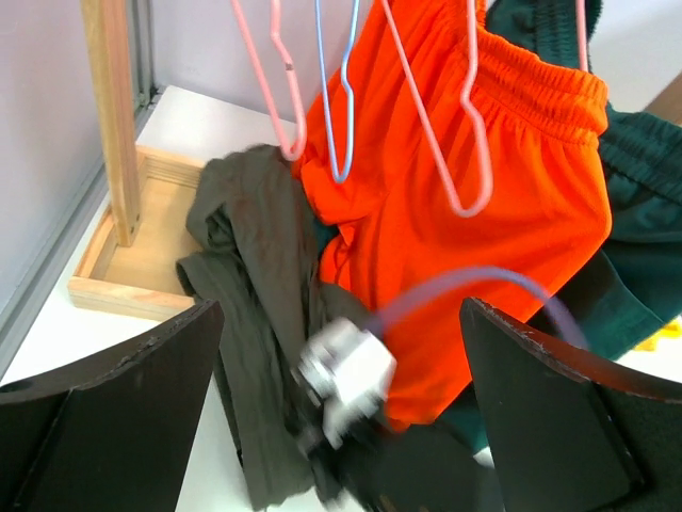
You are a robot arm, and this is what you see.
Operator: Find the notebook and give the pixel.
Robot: Not in this picture.
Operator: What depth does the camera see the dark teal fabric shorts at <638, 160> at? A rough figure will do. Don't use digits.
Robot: Thirty-two centimetres.
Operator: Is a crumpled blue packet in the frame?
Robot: No.
